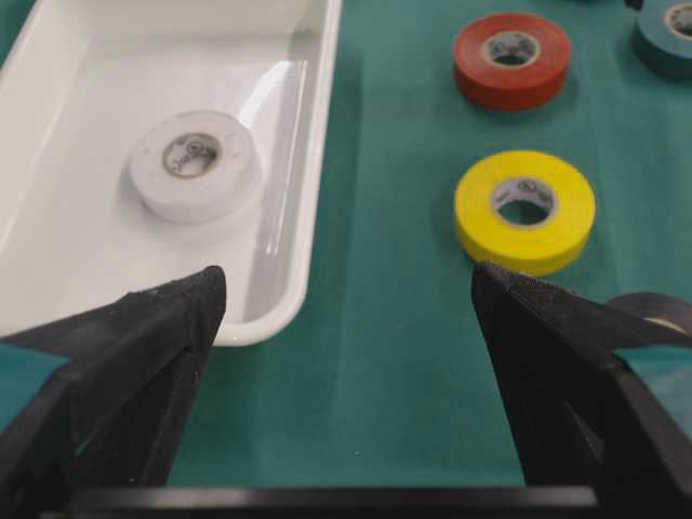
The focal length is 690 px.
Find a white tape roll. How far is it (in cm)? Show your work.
Pixel: (196, 173)
Edges: (135, 184), (254, 150)
Size in the image = sqrt((254 - 135)^2 + (184 - 150)^2) = 124 px
True size: about 7.4 cm
Depth = focal length * true size / size in the image = 690 * 7.4 / 124 = 41.2 cm
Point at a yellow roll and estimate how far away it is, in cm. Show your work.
Pixel: (534, 177)
Edges: (455, 194), (592, 227)
Size in the image = sqrt((592 - 455)^2 + (227 - 194)^2) = 141 px
True size: about 7.5 cm
Depth = focal length * true size / size in the image = 690 * 7.5 / 141 = 36.7 cm
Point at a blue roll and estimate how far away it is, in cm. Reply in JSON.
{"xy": [664, 26], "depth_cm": 44.6}
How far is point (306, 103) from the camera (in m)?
0.456
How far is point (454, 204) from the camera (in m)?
0.384
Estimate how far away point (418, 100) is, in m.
0.456
